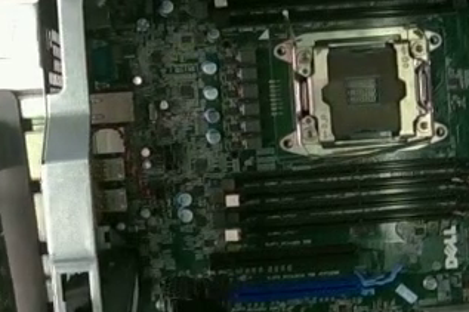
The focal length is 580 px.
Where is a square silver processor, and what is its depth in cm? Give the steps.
Pixel: (360, 83)
Opposite edges: (291, 95), (430, 86)
Apparent size = sqrt((430 - 291)**2 + (95 - 86)**2) = 139 px
Real size ~ 8.5 cm
Distance = focal length * real size / apparent size = 580 * 8.5 / 139 = 35.5 cm
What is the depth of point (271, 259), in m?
0.353
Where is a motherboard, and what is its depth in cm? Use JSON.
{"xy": [343, 142], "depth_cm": 35.2}
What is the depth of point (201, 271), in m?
0.355
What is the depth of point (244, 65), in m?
0.349
